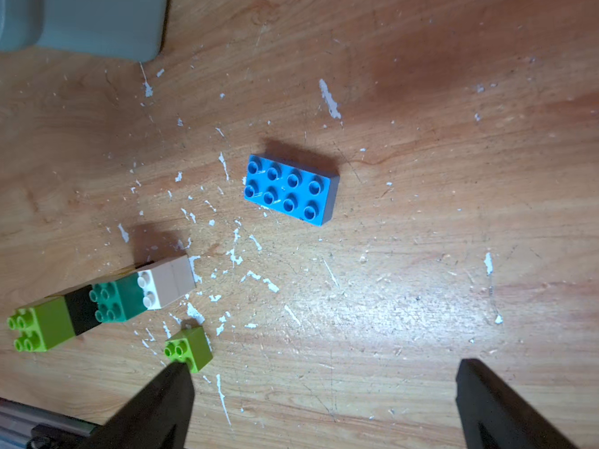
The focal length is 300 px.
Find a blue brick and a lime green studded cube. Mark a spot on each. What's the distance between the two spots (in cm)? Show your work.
Blue brick: pixel (293, 191), depth ≈ 20.5 cm
Lime green studded cube: pixel (185, 349), depth ≈ 27.3 cm
Gap in the image plane ≈ 16.7 cm
Depth gap = 27.3 - 20.5 = 6.8 cm
Distance = sqrt(gap in the image plane^2 + depth gap^2) = sqrt(16.7^2 + 6.8^2) = 18.0 cm
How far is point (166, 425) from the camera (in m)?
0.08
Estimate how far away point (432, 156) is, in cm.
18.5
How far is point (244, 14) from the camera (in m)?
0.22
